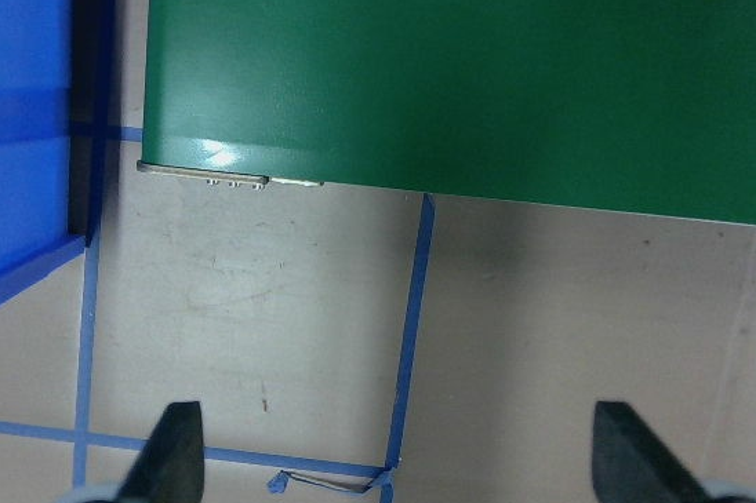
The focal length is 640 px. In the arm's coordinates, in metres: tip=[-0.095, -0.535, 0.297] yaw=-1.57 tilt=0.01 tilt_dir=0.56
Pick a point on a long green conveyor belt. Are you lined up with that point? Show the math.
Long green conveyor belt: pixel (320, 51)
Spot straight below the gripper: (376, 219)
Offset right in the image ≈ -0.033 m
Offset up in the image ≈ 0.113 m
Image right, in the arm's axes = (cos(yaw), sin(yaw)) = (cos(-1.57), sin(-1.57)) = (0.001, -1.000)
Image up, in the arm's axes = (-sin(yaw), cos(yaw)) = (1.000, 0.001)
Move = offset right * image right + offset up * image up = -0.033 * (0.001, -1.000) + 0.113 * (1.000, 0.001) = (0.113, 0.033) m
New position = tip + move = (-0.095, -0.535) + (0.113, 0.033) = (0.018, -0.502) m
Length of the move = sqrt(0.113^2 + 0.033^2) = 0.118 m
Lined up (within 0.02 m)? 0.118 >= 0.02, so no
